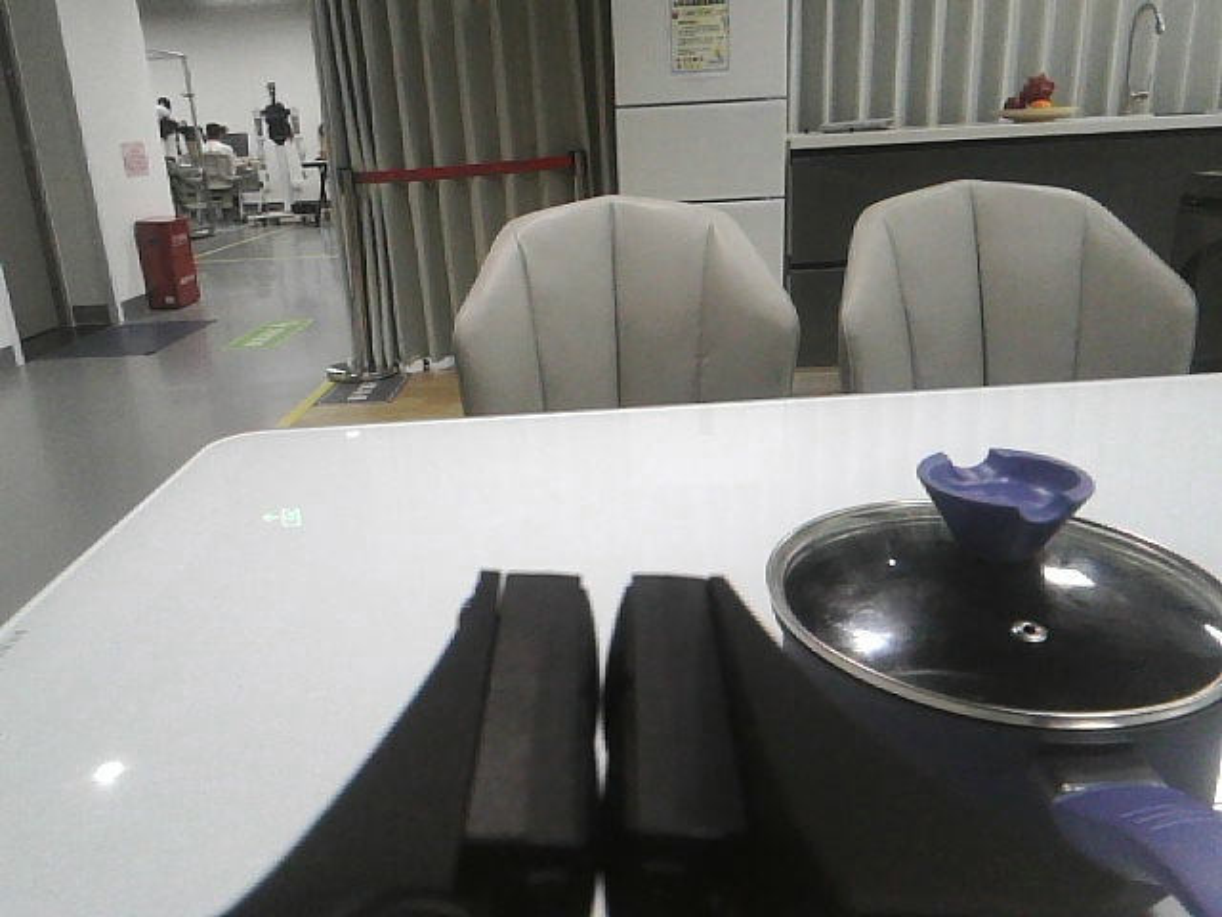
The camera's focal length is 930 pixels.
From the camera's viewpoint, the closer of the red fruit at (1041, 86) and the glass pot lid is the glass pot lid.
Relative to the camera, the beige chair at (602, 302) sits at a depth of 1.356 metres.
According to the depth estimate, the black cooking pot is 0.299 metres from the camera.
